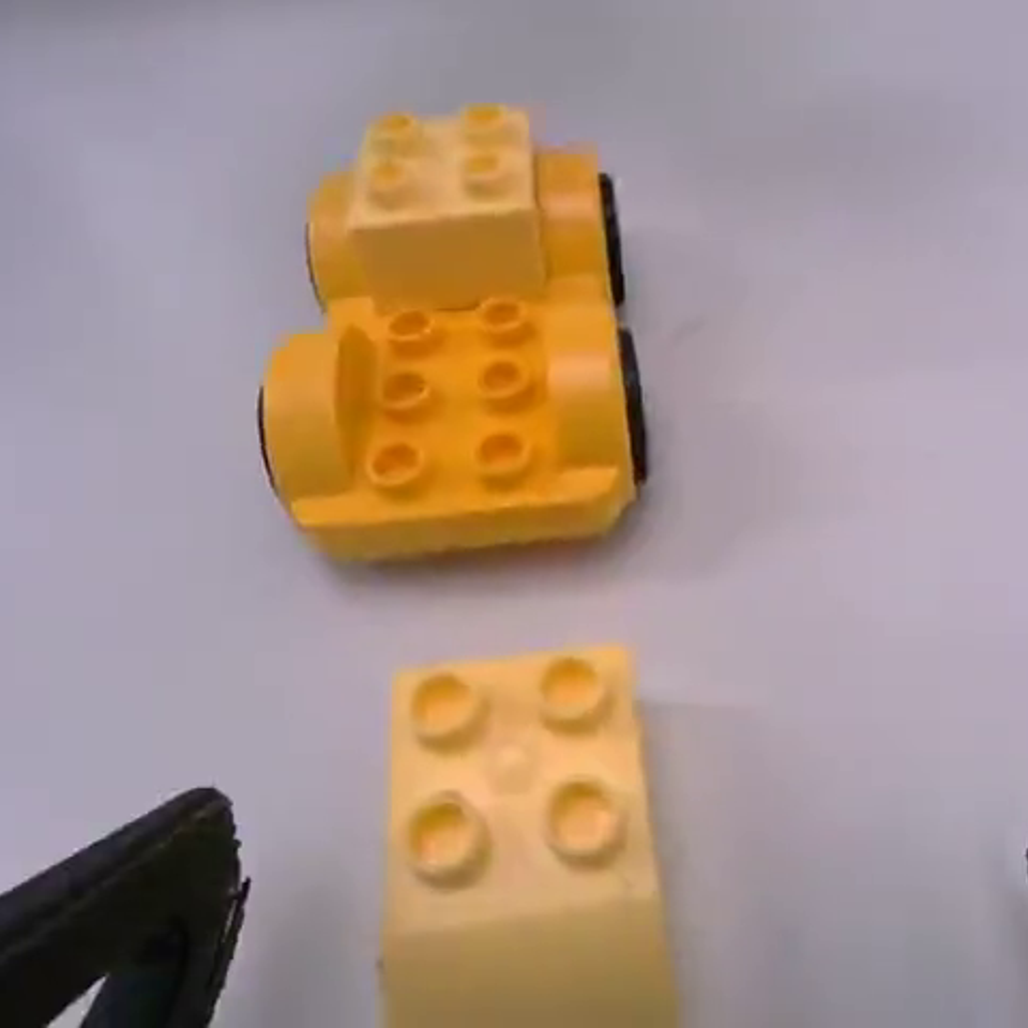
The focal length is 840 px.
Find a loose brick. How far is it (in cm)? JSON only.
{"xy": [527, 943], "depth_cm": 9.1}
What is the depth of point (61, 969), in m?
0.07
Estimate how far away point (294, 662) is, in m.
0.14
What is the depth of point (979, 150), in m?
0.21
